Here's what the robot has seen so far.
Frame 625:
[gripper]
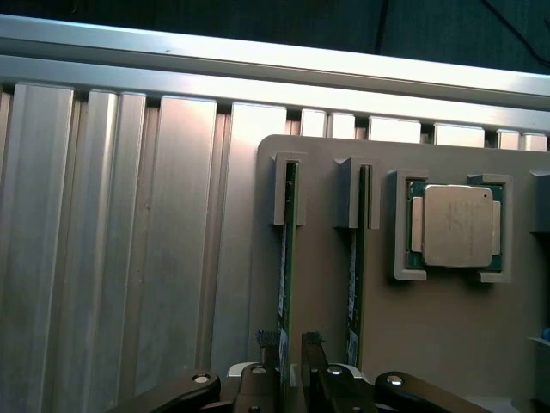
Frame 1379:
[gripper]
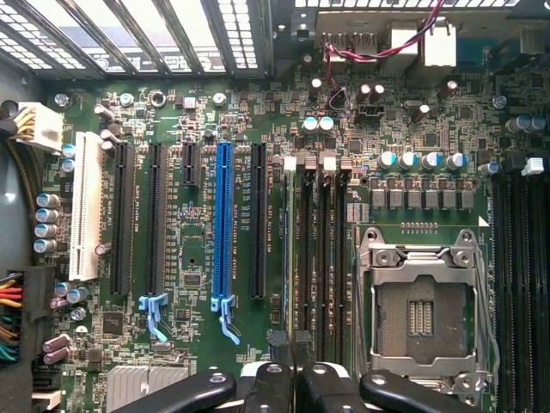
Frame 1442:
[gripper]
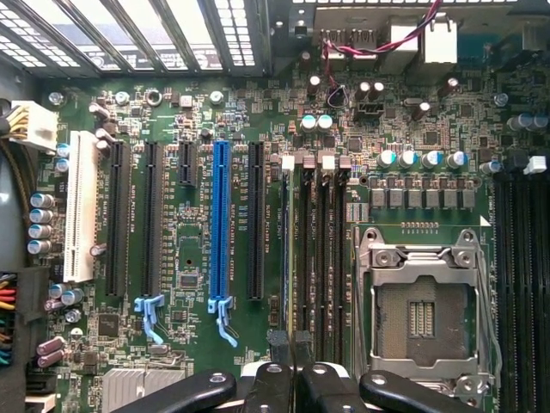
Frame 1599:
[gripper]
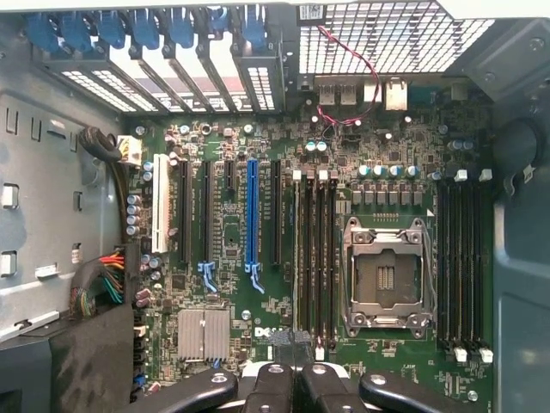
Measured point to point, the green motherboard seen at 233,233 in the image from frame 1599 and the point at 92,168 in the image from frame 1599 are 12.6 cm apart.
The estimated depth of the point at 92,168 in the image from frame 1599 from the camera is 26.9 cm.
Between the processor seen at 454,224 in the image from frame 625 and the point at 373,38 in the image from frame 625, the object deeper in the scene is the point at 373,38 in the image from frame 625.
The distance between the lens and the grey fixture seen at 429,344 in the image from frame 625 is 18.7 cm.
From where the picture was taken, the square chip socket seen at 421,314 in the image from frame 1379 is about 19.6 cm away.
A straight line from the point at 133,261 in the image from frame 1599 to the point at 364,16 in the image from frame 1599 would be 25.4 cm long.
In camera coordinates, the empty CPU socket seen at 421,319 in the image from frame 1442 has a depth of 19.3 cm.
